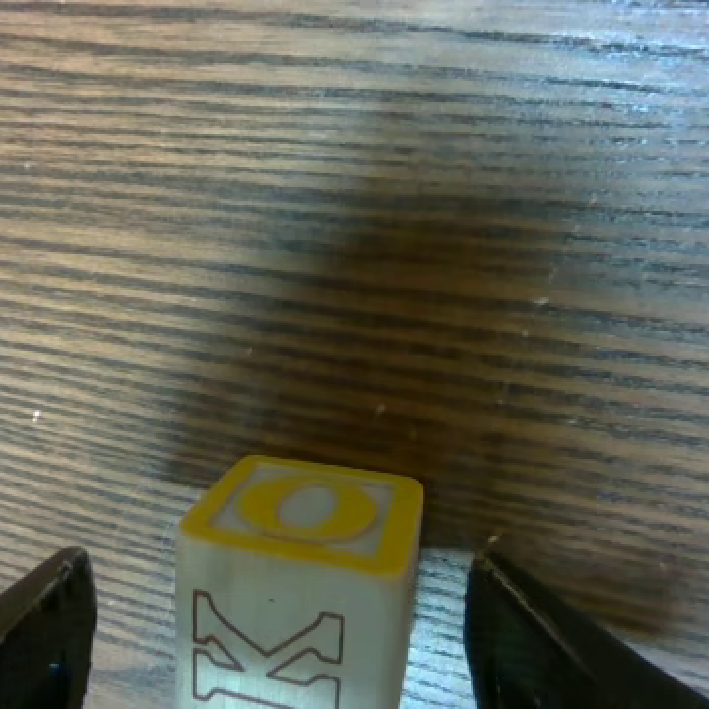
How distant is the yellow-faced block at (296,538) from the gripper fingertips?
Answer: 0.7 in
